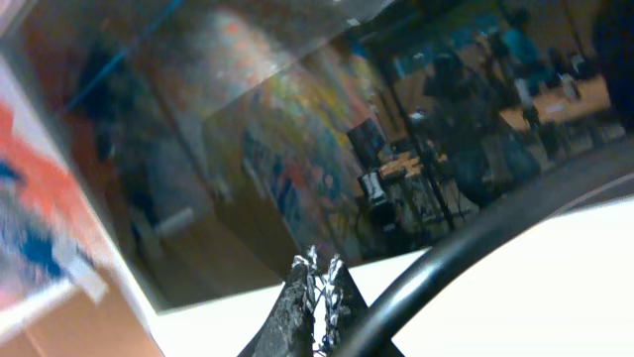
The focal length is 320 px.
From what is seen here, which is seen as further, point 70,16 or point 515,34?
point 70,16

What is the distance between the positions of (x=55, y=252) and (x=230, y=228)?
1.491ft

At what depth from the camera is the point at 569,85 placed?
52.3 cm

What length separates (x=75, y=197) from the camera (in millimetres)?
931

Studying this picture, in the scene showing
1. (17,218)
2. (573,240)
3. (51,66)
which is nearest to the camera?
(573,240)

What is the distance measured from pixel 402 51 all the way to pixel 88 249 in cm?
97.8

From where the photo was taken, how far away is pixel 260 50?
0.747 m

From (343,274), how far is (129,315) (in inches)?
42.71

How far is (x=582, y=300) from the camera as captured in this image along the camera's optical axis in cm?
51.1

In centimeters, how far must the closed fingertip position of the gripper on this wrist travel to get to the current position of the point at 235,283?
94.1

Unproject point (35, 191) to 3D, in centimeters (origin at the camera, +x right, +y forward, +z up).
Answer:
(-75.0, 85.6, -4.0)

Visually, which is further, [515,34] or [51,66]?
[51,66]

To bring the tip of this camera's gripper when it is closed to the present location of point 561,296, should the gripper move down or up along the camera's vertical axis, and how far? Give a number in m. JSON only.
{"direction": "down", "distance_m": 0.160}

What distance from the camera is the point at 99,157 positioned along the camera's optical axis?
3.395 ft

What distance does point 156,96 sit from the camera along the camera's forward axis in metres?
0.926

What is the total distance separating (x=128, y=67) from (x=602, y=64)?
109.8 cm

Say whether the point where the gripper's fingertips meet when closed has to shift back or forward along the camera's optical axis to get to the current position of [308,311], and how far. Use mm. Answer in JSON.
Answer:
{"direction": "back", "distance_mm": 28}

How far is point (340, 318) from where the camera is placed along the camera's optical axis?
0.063m

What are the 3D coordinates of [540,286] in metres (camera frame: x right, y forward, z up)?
(0.376, 0.529, -0.181)

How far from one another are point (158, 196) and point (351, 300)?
42.85 inches

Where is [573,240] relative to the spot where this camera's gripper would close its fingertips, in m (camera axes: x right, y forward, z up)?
(0.403, 0.400, -0.064)

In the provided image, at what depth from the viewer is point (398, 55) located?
2.039ft

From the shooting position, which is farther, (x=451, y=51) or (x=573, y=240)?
(x=451, y=51)

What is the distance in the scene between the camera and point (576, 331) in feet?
1.728

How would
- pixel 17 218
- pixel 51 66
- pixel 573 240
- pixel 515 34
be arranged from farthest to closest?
1. pixel 51 66
2. pixel 17 218
3. pixel 515 34
4. pixel 573 240

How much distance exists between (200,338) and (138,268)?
311 millimetres

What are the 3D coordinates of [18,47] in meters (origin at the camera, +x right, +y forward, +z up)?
(-0.880, 0.950, 0.386)
